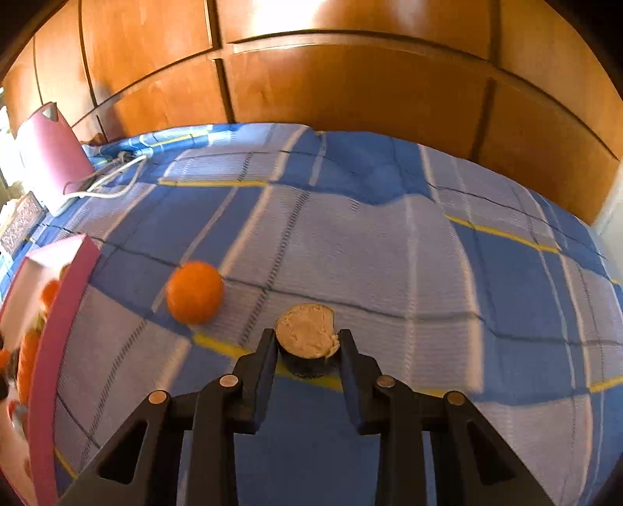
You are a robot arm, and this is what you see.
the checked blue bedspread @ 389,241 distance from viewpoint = 17.0 centimeters.
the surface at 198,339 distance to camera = 13.4 centimeters.
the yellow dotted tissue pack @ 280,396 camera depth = Not found.
